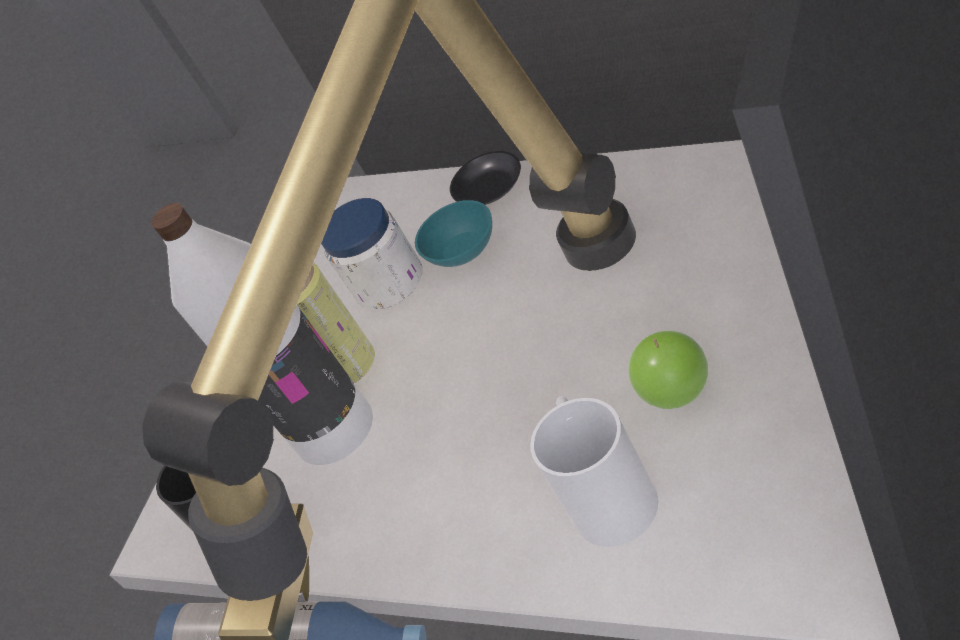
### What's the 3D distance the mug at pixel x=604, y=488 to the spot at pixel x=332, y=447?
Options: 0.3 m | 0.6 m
0.3 m

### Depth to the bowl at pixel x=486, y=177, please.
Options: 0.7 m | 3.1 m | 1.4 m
1.4 m

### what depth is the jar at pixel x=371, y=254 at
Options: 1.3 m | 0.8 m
1.3 m

